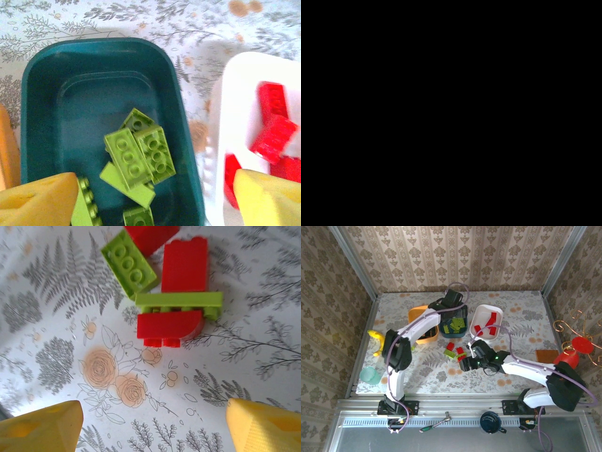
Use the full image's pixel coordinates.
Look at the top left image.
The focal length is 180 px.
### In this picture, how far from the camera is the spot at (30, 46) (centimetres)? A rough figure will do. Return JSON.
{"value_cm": 26}

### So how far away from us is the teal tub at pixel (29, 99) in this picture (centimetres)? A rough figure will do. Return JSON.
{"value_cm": 18}

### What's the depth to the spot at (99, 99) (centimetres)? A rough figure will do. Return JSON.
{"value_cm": 26}

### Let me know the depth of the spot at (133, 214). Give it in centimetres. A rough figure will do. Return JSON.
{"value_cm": 21}

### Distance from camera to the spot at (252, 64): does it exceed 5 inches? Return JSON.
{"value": true}

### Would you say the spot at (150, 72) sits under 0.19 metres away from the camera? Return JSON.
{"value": false}

